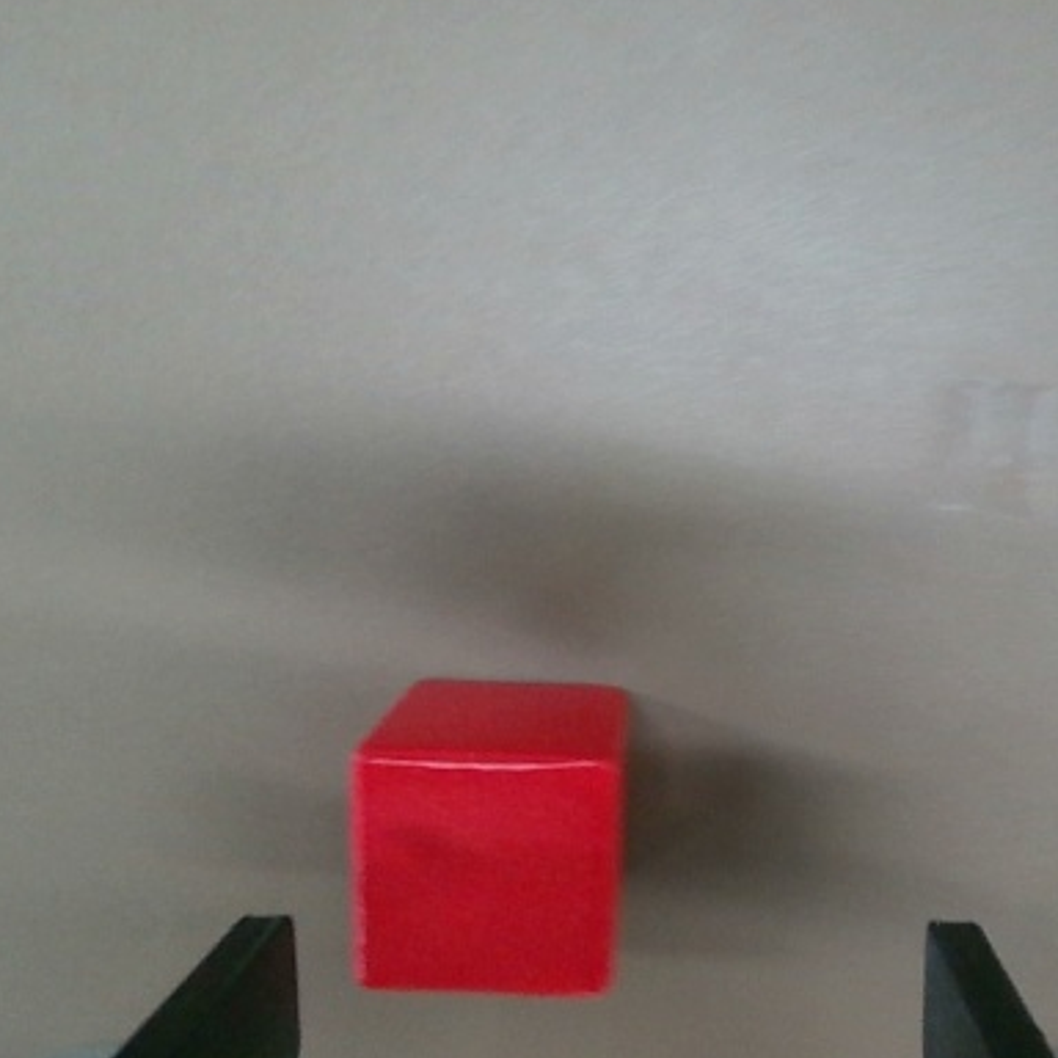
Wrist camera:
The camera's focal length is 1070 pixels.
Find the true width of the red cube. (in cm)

4.6

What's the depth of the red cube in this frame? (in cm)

18.1

